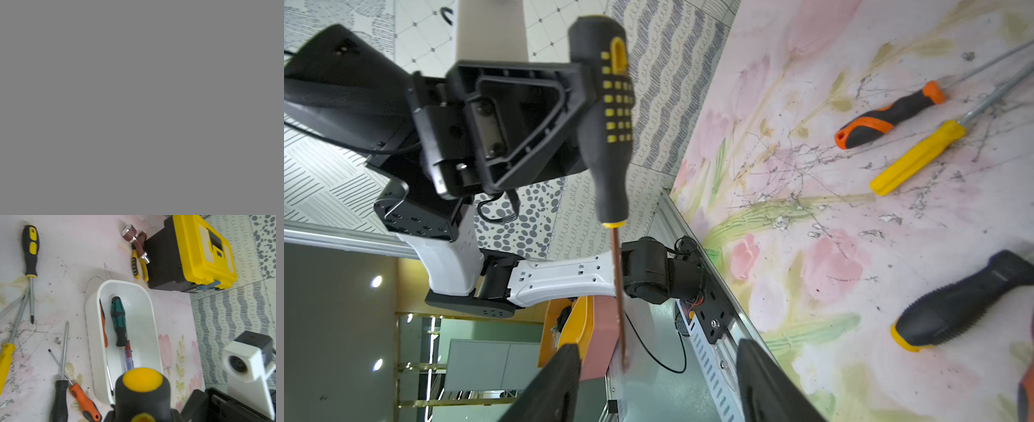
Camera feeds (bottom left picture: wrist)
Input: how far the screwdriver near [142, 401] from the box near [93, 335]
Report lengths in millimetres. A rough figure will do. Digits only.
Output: 294
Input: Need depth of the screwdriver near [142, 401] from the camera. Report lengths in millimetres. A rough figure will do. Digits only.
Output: 69
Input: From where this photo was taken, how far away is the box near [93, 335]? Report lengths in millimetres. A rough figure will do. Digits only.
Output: 350
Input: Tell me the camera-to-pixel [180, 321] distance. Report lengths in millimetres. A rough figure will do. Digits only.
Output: 667
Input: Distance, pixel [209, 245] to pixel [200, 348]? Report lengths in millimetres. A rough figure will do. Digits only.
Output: 459
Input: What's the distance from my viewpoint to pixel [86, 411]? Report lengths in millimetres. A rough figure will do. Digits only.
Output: 326
